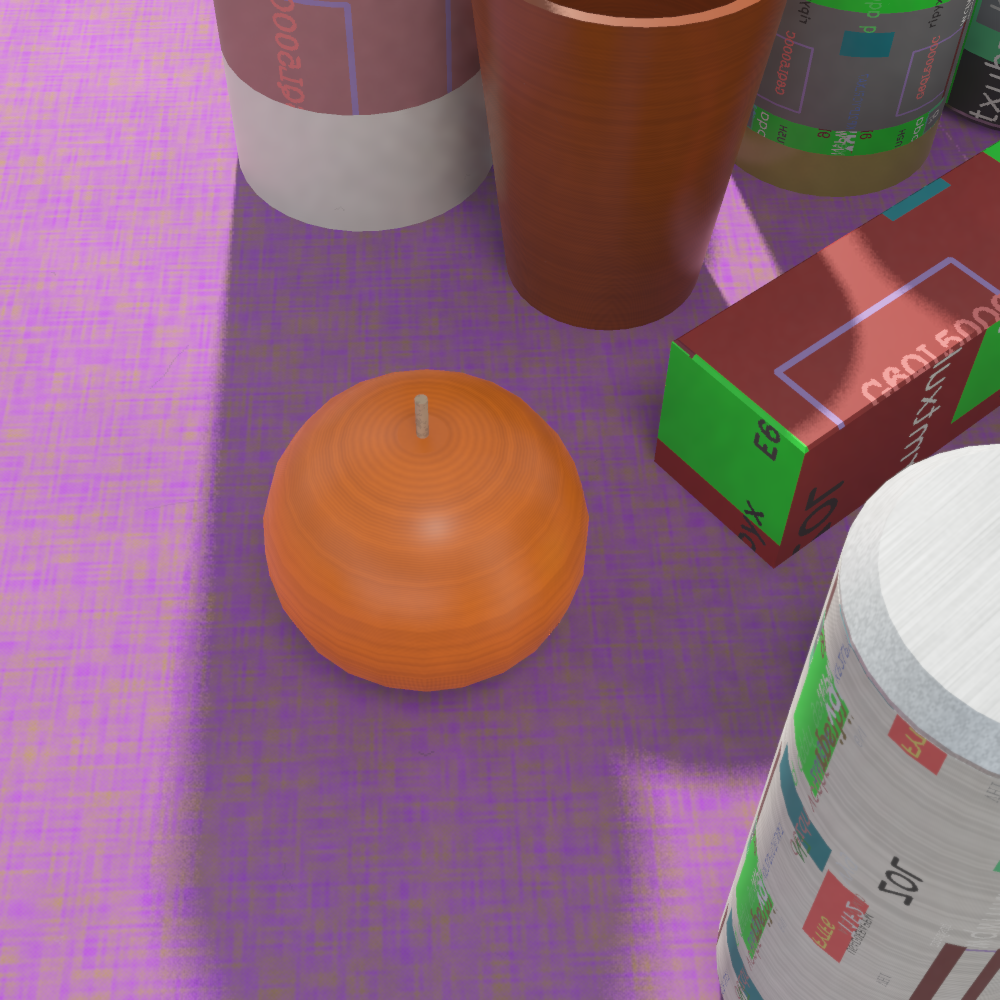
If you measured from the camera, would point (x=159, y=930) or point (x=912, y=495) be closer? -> Point (x=912, y=495).
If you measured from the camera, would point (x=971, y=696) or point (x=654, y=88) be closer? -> Point (x=971, y=696).
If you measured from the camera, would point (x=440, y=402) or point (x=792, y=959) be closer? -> Point (x=792, y=959).
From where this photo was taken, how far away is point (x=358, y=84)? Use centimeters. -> 38.2 cm.
